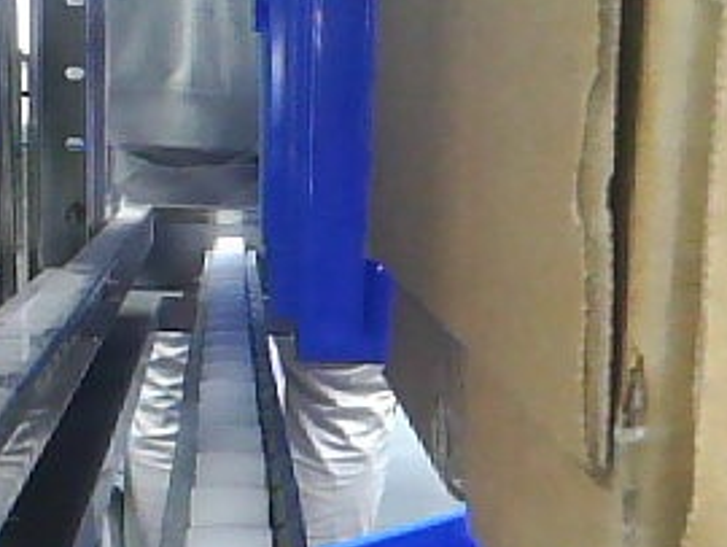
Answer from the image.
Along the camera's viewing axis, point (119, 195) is 104.5 centimetres out.
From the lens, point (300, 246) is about 58.9 centimetres away.
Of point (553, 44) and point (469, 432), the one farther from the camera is point (469, 432).
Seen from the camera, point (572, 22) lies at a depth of 23.2 centimetres.
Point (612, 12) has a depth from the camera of 21.7 centimetres.
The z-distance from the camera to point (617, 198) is 22.0 centimetres.
